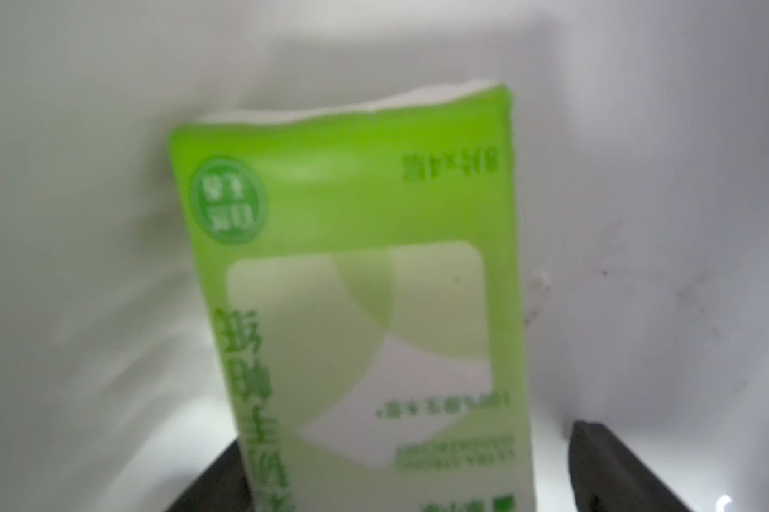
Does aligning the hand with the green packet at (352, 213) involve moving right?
no
